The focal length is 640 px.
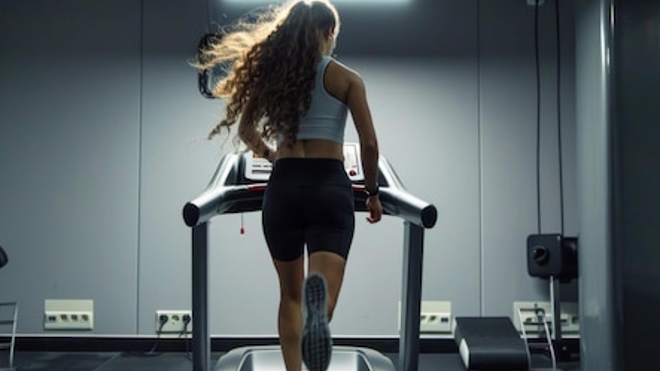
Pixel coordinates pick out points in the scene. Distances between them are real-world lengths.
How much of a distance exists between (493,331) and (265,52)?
296 centimetres

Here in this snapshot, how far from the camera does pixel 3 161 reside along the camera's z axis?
4761 mm

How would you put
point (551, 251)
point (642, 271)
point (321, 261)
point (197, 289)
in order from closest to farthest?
point (321, 261) < point (197, 289) < point (642, 271) < point (551, 251)

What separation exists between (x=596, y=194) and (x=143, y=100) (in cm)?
323

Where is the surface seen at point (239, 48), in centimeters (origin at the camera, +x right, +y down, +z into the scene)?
(-32, -47, 222)

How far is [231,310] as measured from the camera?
4720mm

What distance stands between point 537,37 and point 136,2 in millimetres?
3095

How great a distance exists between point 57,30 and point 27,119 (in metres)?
0.72

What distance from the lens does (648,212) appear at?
3685mm

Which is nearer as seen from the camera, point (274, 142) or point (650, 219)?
point (274, 142)

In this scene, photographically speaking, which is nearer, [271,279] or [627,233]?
[627,233]

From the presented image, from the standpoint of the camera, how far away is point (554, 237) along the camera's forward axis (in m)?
4.35

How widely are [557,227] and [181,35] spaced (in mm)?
3223

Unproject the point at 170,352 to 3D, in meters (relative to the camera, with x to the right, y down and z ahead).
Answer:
(-1.18, 1.23, 4.65)

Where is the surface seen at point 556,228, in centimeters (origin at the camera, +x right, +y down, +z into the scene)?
(171, 33, 489)

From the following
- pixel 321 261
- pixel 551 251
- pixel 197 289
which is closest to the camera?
pixel 321 261

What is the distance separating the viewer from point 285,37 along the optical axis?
2.09m

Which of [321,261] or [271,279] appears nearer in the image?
[321,261]

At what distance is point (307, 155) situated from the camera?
2.09 m

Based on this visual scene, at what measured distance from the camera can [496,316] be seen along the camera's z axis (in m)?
4.76

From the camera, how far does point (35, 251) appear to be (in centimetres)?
472

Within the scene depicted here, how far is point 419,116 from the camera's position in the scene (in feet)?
16.1

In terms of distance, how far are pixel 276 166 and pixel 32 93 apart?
11.4 ft
